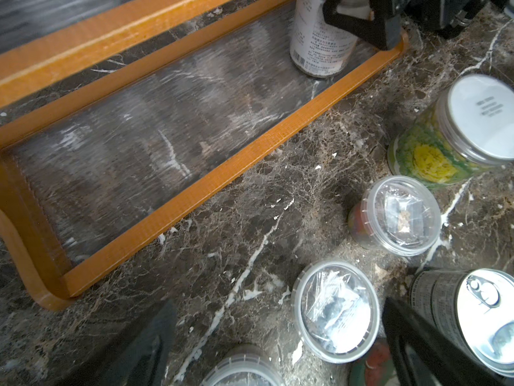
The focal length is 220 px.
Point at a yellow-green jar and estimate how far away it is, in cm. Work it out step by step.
Pixel: (472, 133)
Edges: (441, 91), (473, 175)
Size in the image = sqrt((473 - 441)**2 + (175 - 91)**2) = 90 px
Actual size ~ 8.2 cm
Depth = focal length * actual size / size in the image = 220 * 8.2 / 90 = 20.0 cm
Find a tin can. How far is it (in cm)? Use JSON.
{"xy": [481, 308], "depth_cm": 18.2}
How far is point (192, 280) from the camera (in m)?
0.220
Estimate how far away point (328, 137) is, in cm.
28.6
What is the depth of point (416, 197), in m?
0.204
